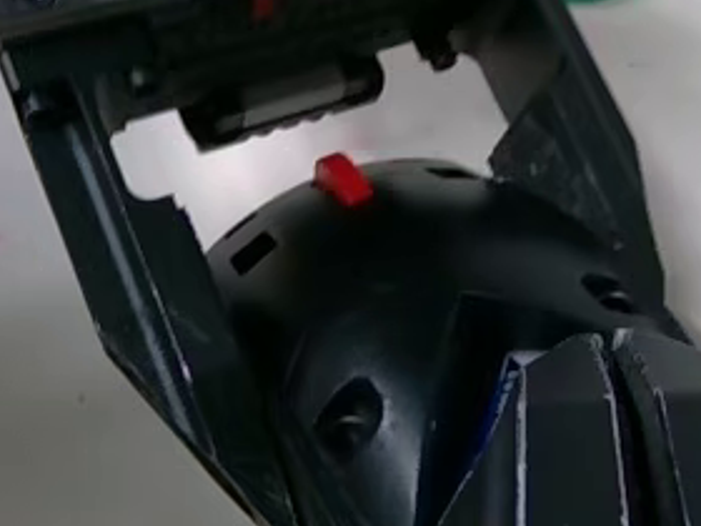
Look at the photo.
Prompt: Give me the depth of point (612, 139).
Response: Around 6.3 inches

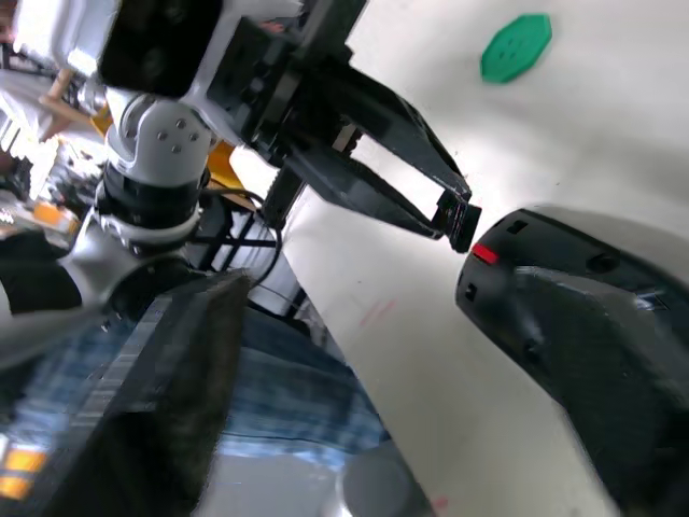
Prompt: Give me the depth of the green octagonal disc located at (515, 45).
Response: Around 10.1 inches

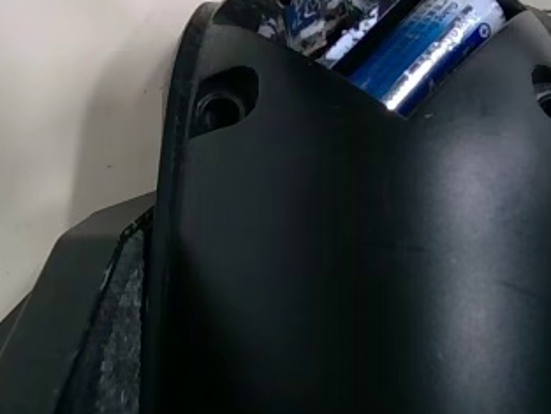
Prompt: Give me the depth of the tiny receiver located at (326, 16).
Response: Around 4.0 inches

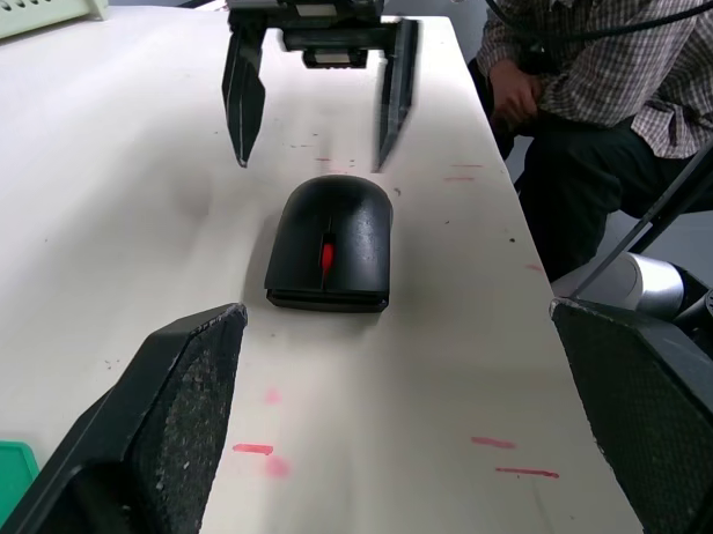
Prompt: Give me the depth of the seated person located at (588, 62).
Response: Around 33.2 inches

